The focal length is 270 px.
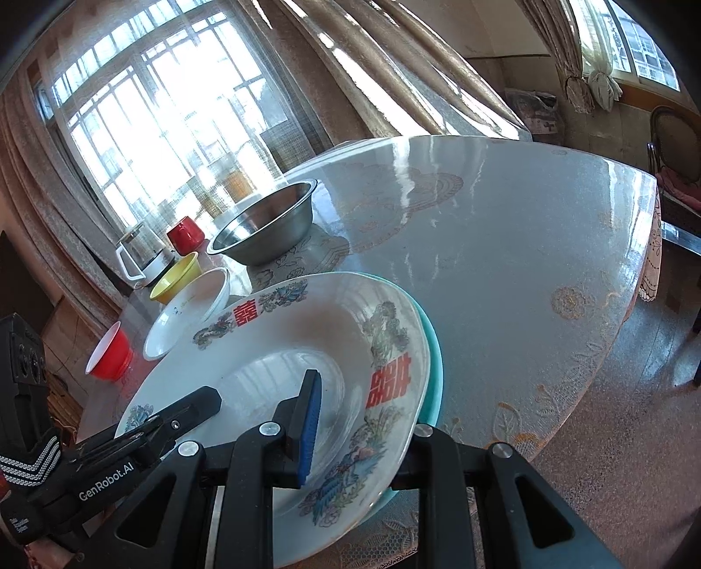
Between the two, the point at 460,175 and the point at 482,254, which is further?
the point at 460,175

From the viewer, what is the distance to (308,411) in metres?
0.090

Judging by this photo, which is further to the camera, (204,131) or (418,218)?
(204,131)

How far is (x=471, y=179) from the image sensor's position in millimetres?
282

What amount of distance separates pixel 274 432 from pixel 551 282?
0.182 m

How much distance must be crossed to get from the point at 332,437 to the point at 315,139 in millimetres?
1247

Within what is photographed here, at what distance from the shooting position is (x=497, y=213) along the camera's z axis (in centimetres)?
21.4

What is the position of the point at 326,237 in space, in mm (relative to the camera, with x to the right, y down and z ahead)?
(-22, -81, 315)

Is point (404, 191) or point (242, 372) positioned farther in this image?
point (404, 191)

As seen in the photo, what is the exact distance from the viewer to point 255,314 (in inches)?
7.26

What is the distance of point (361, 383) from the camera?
120 mm

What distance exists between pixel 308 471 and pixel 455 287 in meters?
0.152

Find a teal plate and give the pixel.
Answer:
(434, 363)

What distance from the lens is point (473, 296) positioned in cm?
16.3

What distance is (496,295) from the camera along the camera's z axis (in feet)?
0.510

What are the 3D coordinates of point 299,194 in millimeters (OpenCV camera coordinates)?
(-63, -154, 350)

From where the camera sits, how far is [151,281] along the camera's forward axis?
24.37 inches

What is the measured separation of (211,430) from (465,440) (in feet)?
0.484
